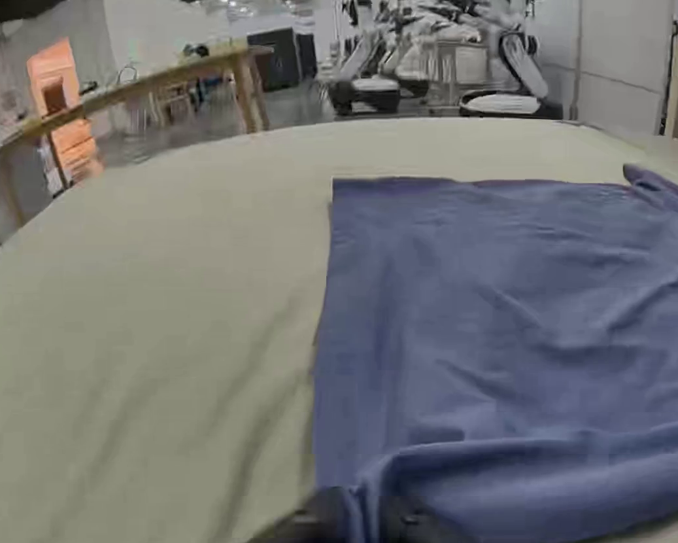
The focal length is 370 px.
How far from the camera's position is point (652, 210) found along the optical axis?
0.37m

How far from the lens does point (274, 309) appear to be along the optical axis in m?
0.29

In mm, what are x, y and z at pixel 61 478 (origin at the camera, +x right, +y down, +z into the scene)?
(-188, 127, 175)

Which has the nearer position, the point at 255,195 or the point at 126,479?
the point at 126,479

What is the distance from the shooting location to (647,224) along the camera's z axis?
0.34 m

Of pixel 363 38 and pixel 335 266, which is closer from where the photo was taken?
pixel 335 266

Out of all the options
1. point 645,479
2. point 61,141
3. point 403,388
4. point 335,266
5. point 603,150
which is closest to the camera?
point 645,479

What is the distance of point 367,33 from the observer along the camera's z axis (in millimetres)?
3151

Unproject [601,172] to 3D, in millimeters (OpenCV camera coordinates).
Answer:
(447, -190, 531)

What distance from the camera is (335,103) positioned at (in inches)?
138.53

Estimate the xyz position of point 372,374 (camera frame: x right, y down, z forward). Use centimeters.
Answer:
(2.0, 6.1, 21.4)

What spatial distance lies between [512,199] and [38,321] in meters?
0.58

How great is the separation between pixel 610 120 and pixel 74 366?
350.6 centimetres

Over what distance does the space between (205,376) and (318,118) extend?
4.11m

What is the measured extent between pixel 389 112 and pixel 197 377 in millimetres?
3809

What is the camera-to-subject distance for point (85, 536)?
0.14 metres

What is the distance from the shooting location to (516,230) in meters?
0.33

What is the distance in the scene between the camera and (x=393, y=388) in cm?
19.8

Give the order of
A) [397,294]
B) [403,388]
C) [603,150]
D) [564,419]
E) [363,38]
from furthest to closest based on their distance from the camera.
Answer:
[363,38]
[603,150]
[397,294]
[403,388]
[564,419]

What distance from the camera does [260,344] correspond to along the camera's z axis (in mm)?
260

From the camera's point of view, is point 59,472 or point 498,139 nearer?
point 59,472

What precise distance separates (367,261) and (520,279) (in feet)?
0.42

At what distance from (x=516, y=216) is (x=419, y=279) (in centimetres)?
18.5
